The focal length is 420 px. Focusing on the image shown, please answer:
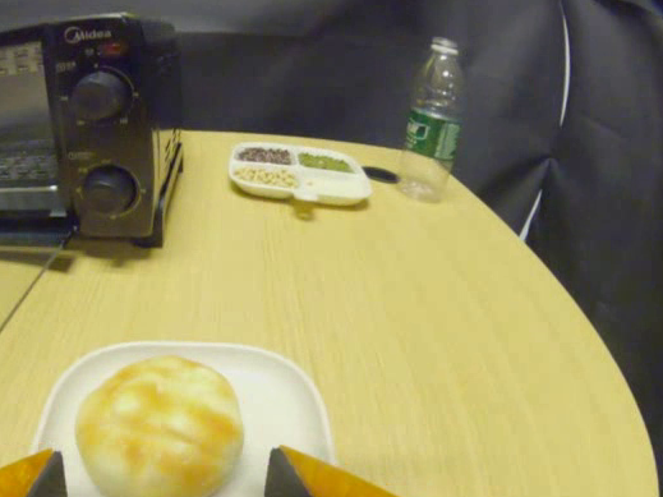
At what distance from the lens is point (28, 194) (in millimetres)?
253

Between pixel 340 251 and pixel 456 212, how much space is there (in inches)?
8.18

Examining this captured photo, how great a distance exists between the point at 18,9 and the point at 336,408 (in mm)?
859

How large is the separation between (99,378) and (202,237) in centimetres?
17.5

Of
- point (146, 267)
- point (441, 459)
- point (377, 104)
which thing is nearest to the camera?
point (441, 459)

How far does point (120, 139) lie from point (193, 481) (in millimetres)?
243

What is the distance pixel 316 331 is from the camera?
0.858ft

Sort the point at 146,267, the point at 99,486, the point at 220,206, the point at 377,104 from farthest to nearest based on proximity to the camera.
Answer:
the point at 377,104
the point at 220,206
the point at 146,267
the point at 99,486

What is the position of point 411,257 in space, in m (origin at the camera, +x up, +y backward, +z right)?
(-0.007, -0.371, 0.075)

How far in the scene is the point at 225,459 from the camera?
0.140 metres

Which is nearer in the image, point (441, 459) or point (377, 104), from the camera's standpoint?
point (441, 459)

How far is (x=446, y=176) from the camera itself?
1.633 ft

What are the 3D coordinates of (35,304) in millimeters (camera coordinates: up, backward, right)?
(-40, -220, -199)

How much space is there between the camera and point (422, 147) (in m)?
0.470

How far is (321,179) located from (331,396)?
0.977 feet

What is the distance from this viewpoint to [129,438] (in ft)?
0.407

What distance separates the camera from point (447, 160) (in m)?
0.480

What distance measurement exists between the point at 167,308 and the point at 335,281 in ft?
0.422

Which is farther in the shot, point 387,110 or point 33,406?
point 387,110

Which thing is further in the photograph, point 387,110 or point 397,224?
point 387,110

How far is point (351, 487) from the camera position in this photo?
0.111 metres

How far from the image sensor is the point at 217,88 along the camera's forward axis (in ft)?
2.182

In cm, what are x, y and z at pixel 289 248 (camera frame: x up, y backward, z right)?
(0.0, -34.4, -3.6)
